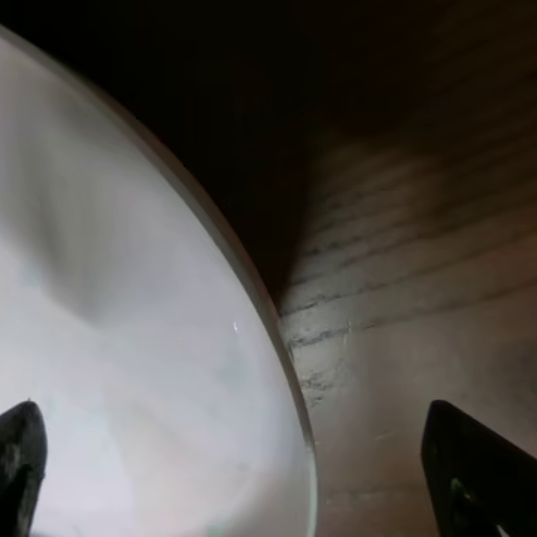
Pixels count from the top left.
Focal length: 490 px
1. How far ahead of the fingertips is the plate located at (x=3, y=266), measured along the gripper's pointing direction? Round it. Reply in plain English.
Along the gripper's pointing direction, the plate located at (x=3, y=266) lies ahead of the fingertips by 4 cm.
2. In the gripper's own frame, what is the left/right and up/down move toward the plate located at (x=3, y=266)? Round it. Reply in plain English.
The in-plane displacement from the gripper axis to the plate located at (x=3, y=266) amounts to 6 cm to the left and 2 cm up.
